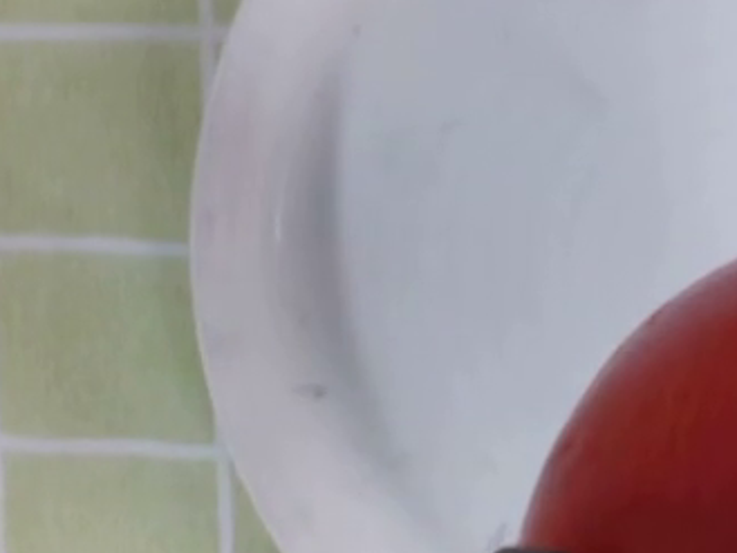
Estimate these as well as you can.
Depth to the point at x=265, y=294, please.
25 centimeters.
Depth to the point at x=148, y=242, please.
27 centimeters.
Depth to the point at x=731, y=220, please.
23 centimeters.
Depth to the point at x=162, y=133, please.
27 centimeters.
Depth to the point at x=673, y=189, please.
24 centimeters.
Depth to the point at x=679, y=247, please.
24 centimeters.
